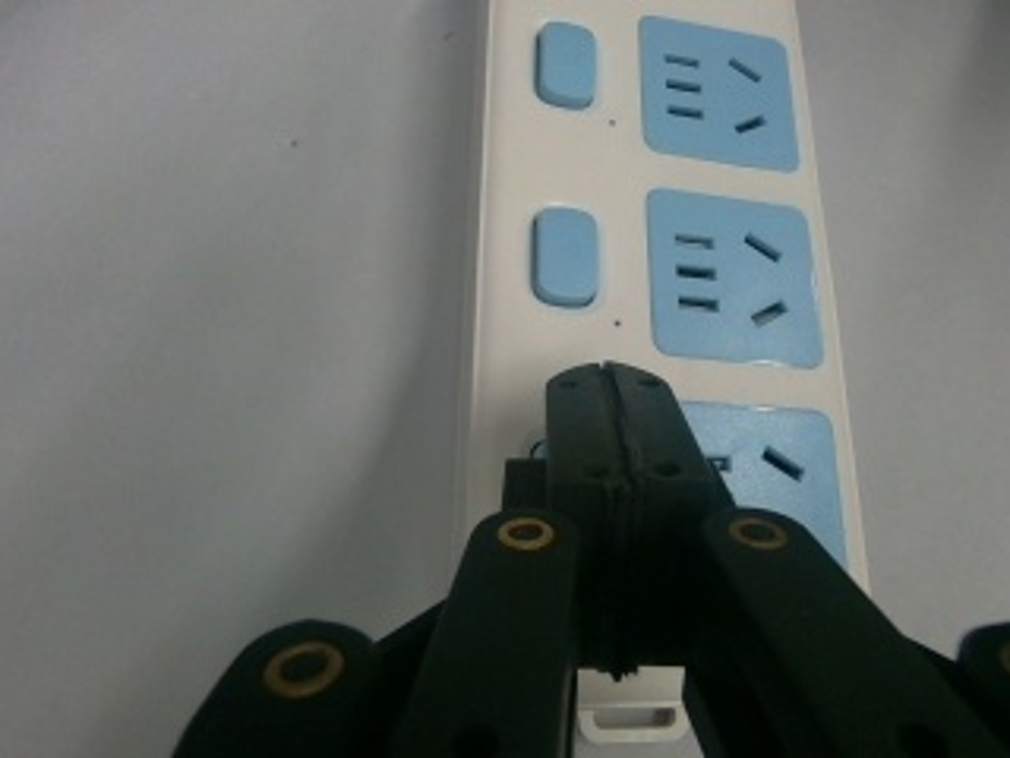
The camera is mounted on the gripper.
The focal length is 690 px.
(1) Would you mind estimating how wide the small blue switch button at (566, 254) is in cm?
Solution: 1 cm
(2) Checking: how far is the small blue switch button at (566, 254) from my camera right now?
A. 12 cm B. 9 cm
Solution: A
